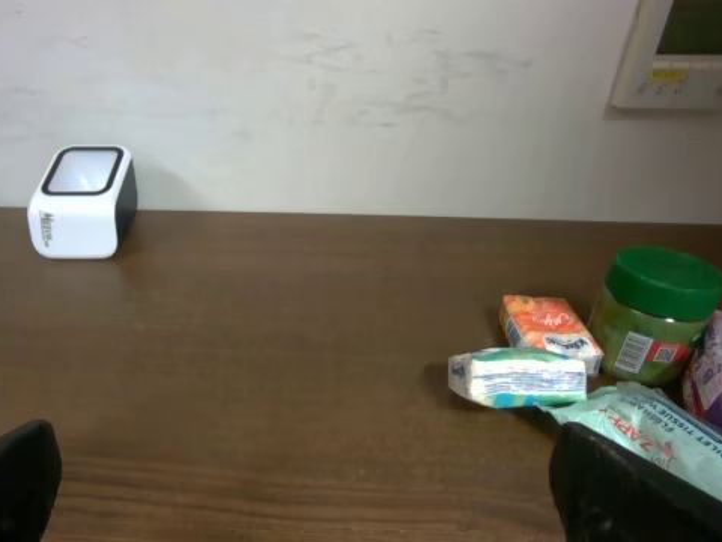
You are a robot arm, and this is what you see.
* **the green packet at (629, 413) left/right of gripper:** right
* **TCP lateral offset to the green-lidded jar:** right by 24 cm
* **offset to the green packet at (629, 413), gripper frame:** right by 19 cm, down by 12 cm, forward by 15 cm
